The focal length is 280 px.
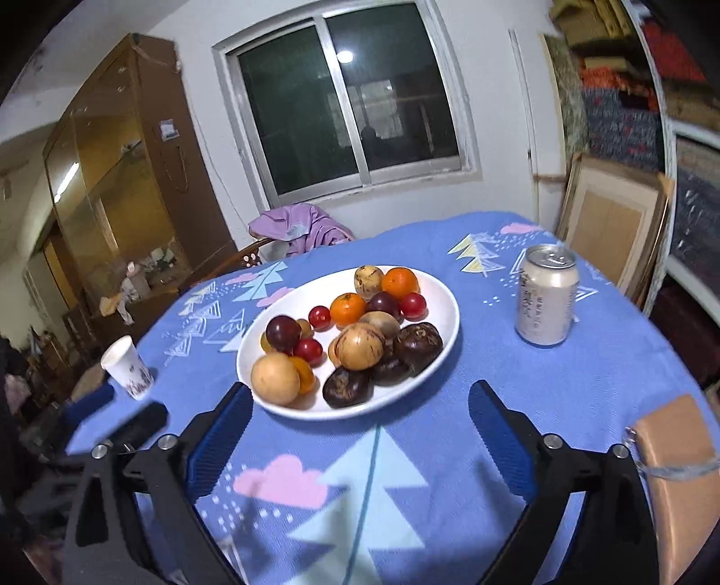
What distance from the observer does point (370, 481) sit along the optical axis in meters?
0.183

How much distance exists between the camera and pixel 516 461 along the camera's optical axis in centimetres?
6.5

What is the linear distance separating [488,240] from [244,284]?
498mm

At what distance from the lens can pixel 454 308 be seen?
278 mm

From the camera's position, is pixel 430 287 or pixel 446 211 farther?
pixel 446 211

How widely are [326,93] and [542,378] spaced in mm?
1517

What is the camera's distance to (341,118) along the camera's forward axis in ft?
3.912

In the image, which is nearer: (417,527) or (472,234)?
(417,527)

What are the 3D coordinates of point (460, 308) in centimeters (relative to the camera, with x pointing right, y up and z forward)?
(12.3, -0.1, 33.1)

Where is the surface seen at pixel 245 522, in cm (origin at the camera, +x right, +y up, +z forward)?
(-9.5, -17.7, 16.1)

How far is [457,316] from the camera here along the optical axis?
264 millimetres

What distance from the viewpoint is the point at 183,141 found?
994mm

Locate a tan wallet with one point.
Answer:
[675,459]

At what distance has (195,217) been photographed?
1.135m

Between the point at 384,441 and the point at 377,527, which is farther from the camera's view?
the point at 384,441

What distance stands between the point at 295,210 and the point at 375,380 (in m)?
1.026

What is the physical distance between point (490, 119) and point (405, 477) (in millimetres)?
1441

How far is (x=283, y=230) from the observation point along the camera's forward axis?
1129mm
